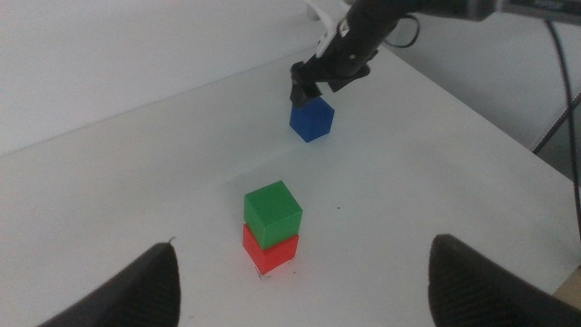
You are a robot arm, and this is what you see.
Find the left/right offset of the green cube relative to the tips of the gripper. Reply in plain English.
Looks like 0.9 inches to the left.

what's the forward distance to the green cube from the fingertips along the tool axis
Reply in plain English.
Approx. 11.8 inches.

